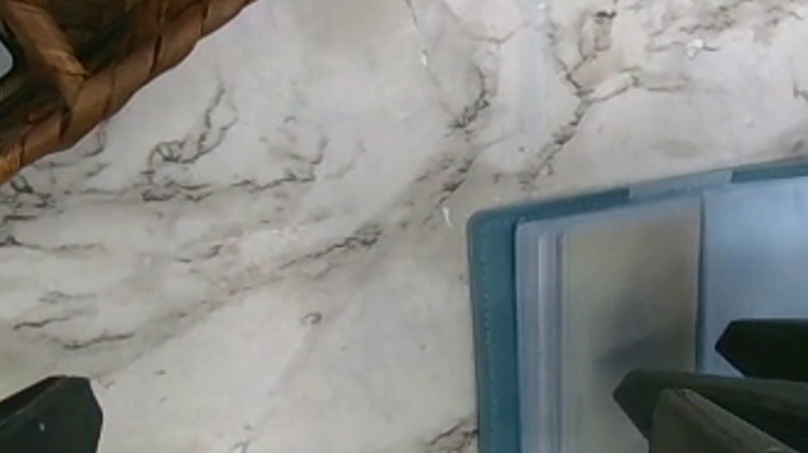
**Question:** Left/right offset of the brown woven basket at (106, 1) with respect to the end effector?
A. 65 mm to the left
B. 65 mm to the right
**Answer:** A. 65 mm to the left

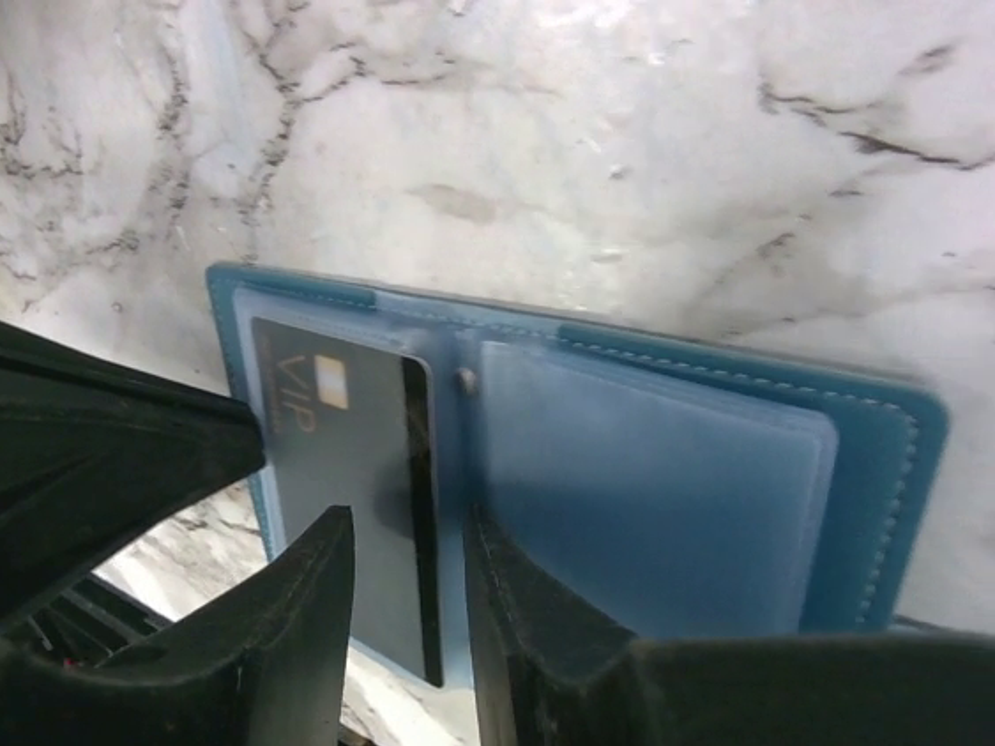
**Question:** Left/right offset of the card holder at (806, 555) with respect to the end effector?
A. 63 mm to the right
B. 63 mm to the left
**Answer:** A. 63 mm to the right

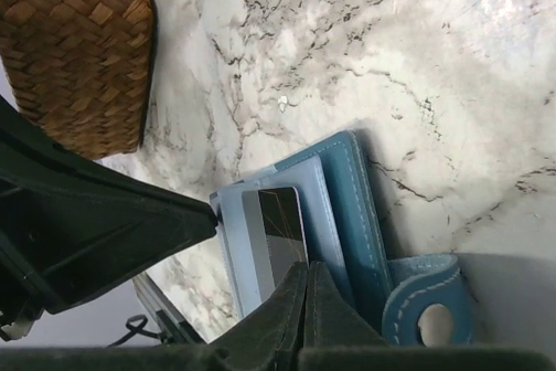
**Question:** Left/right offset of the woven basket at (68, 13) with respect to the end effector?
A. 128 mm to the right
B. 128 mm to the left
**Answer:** B. 128 mm to the left

